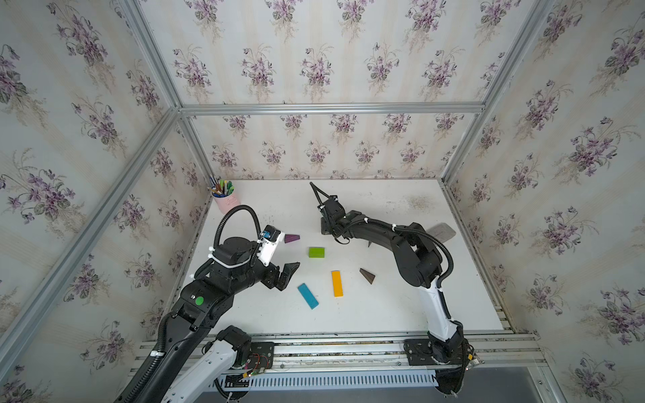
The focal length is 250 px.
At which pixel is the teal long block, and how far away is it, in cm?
(303, 288), 87.1 cm
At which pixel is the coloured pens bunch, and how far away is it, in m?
(219, 188), 1.041 m
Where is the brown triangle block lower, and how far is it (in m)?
(370, 277), 0.882 m
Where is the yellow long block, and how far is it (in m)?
(335, 275), 0.907 m
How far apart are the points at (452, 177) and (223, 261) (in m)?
1.15
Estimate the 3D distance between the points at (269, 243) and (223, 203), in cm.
54.6
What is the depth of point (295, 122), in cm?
104.3
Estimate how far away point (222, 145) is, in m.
1.11
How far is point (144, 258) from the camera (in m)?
0.80
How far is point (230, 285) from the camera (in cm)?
50.6
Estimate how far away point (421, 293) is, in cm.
60.1
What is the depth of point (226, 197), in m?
1.00
